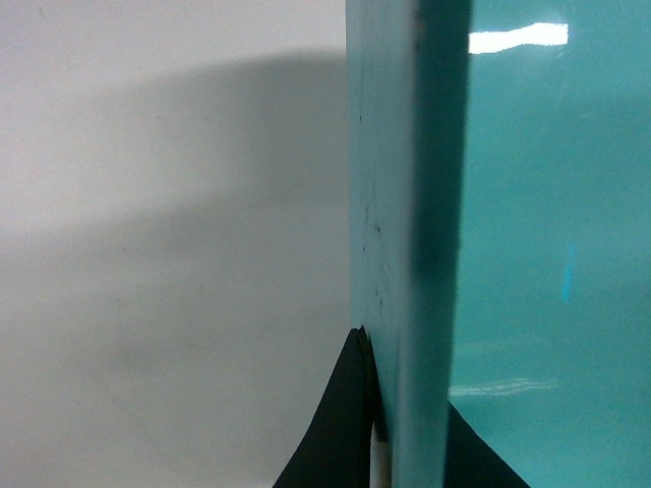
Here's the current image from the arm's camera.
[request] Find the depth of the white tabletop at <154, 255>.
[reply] 7.9 inches.
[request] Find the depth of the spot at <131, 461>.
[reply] 8.7 inches.
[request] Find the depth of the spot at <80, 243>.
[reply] 7.8 inches.
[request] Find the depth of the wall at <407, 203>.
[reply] 2.1 inches.
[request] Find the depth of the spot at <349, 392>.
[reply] 3.0 inches.
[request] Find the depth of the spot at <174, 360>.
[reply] 8.4 inches.
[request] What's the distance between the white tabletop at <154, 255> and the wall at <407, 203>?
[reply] 7.0 inches.
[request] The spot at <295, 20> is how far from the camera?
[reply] 7.7 inches.
